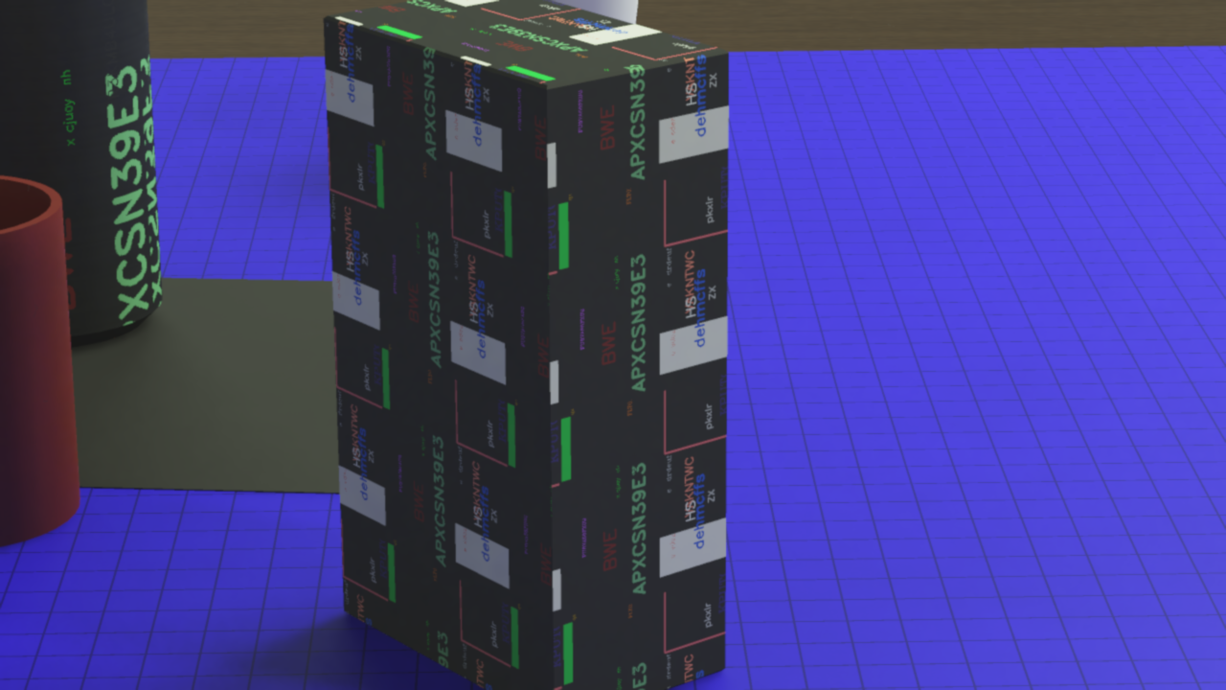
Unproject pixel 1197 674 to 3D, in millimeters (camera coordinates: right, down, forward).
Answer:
(154, 86, 868)

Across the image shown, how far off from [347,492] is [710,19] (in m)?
4.206

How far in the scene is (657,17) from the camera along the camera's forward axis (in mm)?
5074

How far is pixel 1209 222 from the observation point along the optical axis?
125.6cm

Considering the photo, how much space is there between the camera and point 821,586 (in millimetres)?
925

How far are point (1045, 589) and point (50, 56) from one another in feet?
1.252

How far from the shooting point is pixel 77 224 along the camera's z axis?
1.104 m

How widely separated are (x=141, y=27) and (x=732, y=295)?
229 millimetres

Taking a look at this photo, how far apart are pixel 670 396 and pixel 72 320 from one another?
13.47 inches

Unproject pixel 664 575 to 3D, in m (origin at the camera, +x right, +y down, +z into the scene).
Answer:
(0.013, 0.059, 0.849)

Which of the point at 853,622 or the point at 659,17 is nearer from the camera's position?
the point at 853,622

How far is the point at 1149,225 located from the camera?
1253 millimetres

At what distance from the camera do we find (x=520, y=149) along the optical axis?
79.8 centimetres

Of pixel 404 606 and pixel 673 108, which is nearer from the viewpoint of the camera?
pixel 673 108

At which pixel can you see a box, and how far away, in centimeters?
(531,339), 81.1 centimeters

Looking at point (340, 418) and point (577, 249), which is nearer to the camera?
point (577, 249)

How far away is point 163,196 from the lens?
4.254 ft

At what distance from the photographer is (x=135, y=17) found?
110.5 centimetres
